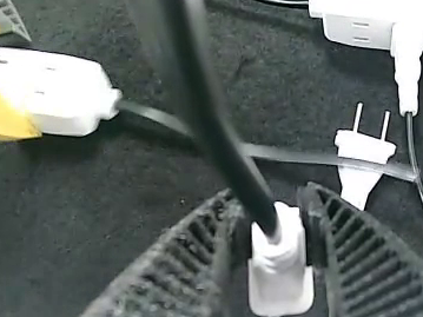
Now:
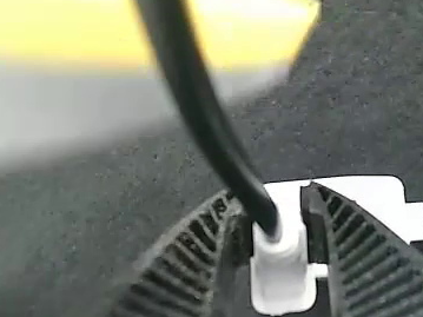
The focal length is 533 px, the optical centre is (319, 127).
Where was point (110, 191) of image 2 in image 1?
out of view
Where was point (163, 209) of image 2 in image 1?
[13, 226]
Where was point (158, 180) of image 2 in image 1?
[8, 202]
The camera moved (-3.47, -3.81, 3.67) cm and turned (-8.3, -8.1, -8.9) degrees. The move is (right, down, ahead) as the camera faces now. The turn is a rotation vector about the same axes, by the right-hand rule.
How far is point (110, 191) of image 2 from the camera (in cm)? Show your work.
Same point in image 1: out of view, so can't triangulate
Estimated depth: about 19.0 cm
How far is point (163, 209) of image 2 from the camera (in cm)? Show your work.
Same point in image 1: (13, 226)
Lens distortion: small
Corrected for the turn = (13, 226) rotated by (8.3, 8.1, 8.9) degrees = (104, 105)
Parallax in y = 105 - 209 = -104 px
Pixels from centre = 105 - 127 = -22 px
Depth = (focal length * move down - pixels from centre * move ahead) / parallax = (533 * (-3.81) - (-22) * 3.67) / (-104) = (-2030.73 - (-80.74)) / (-104) = -1949.99 / (-104) = 18.7 cm
